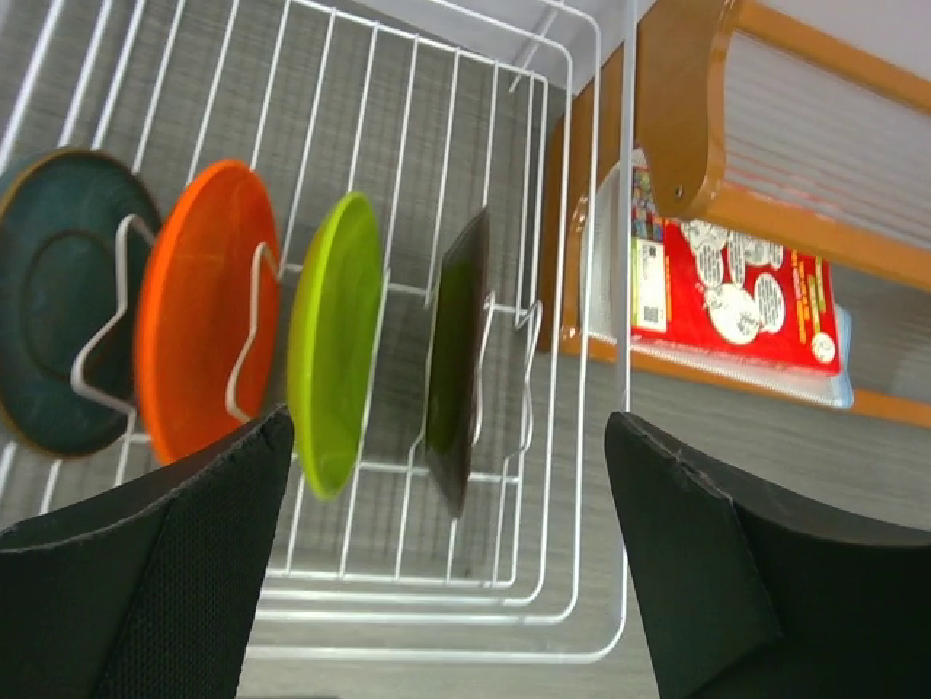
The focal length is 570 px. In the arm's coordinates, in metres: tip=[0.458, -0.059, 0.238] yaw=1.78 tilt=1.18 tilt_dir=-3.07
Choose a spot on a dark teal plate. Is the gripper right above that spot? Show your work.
Dark teal plate: at (66, 197)
Going straight down, the gripper lands at: (354, 470)
Error right in the image ~ -0.134 m
Error up in the image ~ 0.104 m
Image right, in the arm's axes = (cos(yaw), sin(yaw)) = (cos(1.78), sin(1.78)) = (-0.208, 0.978)
Image up, in the arm's axes = (-sin(yaw), cos(yaw)) = (-0.978, -0.208)
Move = error right * image right + error up * image up = -0.134 * (-0.208, 0.978) + 0.104 * (-0.978, -0.208) = (-0.074, -0.153) m
Target = tip + move = (0.458, -0.059) + (-0.074, -0.153) = (0.384, -0.212) m
Distance to move = sqrt((-0.074)**2 + (-0.153)**2) = 0.170 m
Lined up (within 0.02 m)? 0.170 >= 0.02, so no
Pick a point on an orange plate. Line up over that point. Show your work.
Orange plate: at (192, 316)
Going straight down, the gripper lands at: (354, 470)
Error right in the image ~ -0.078 m
Error up in the image ~ 0.055 m
Image right, in the arm's axes = (cos(yaw), sin(yaw)) = (cos(1.78), sin(1.78)) = (-0.208, 0.978)
Image up, in the arm's axes = (-sin(yaw), cos(yaw)) = (-0.978, -0.208)
Move = error right * image right + error up * image up = -0.078 * (-0.208, 0.978) + 0.055 * (-0.978, -0.208) = (-0.038, -0.088) m
Target = tip + move = (0.458, -0.059) + (-0.038, -0.088) = (0.420, -0.147) m
Distance to move = sqrt((-0.038)**2 + (-0.088)**2) = 0.096 m
Lined up to begin with (within 0.02 m)? 0.096 >= 0.02, so no
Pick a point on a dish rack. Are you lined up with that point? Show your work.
Dish rack: at (335, 101)
Going straight down, the gripper lands at: (354, 470)
Error right in the image ~ -0.022 m
Error up in the image ~ 0.252 m
Image right, in the arm's axes = (cos(yaw), sin(yaw)) = (cos(1.78), sin(1.78)) = (-0.208, 0.978)
Image up, in the arm's axes = (-sin(yaw), cos(yaw)) = (-0.978, -0.208)
Move = error right * image right + error up * image up = -0.022 * (-0.208, 0.978) + 0.252 * (-0.978, -0.208) = (-0.242, -0.074) m
Target = tip + move = (0.458, -0.059) + (-0.242, -0.074) = (0.216, -0.133) m
Distance to move = sqrt((-0.242)**2 + (-0.074)**2) = 0.253 m
Lined up (within 0.02 m)? 0.253 >= 0.02, so no
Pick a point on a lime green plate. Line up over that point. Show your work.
Lime green plate: at (338, 246)
Going straight down, the gripper lands at: (354, 470)
Error right in the image ~ -0.023 m
Error up in the image ~ 0.087 m
Image right, in the arm's axes = (cos(yaw), sin(yaw)) = (cos(1.78), sin(1.78)) = (-0.208, 0.978)
Image up, in the arm's axes = (-sin(yaw), cos(yaw)) = (-0.978, -0.208)
Move = error right * image right + error up * image up = -0.023 * (-0.208, 0.978) + 0.087 * (-0.978, -0.208) = (-0.080, -0.041) m
Target = tip + move = (0.458, -0.059) + (-0.080, -0.041) = (0.378, -0.100) m
Distance to move = sqrt((-0.080)**2 + (-0.041)**2) = 0.090 m
Lined up to begin with (within 0.02 m)? 0.090 >= 0.02, so no
